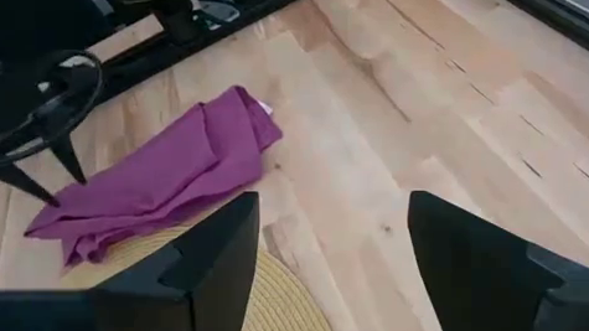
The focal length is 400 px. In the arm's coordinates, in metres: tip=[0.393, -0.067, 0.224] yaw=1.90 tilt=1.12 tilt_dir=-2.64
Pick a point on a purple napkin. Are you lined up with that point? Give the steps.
Purple napkin: pixel (197, 160)
Spot straight below the gripper: below the picture
Offset right in the picture: about -0.194 m
Offset up in the picture: about 0.217 m
Picture right, in the arm's axes = (cos(yaw), sin(yaw)) = (cos(1.90), sin(1.90)) = (-0.323, 0.946)
Picture up, in the arm's axes = (-sin(yaw), cos(yaw)) = (-0.946, -0.323)
Move = offset right * picture right + offset up * picture up = -0.194 * (-0.323, 0.946) + 0.217 * (-0.946, -0.323) = (-0.143, -0.254) m
Target = tip + move = (0.393, -0.067) + (-0.143, -0.254) = (0.250, -0.321) m
Distance to move = sqrt((-0.143)^2 + (-0.254)^2) = 0.291 m
Lined up (within 0.02 m)? 0.291 >= 0.02, so no
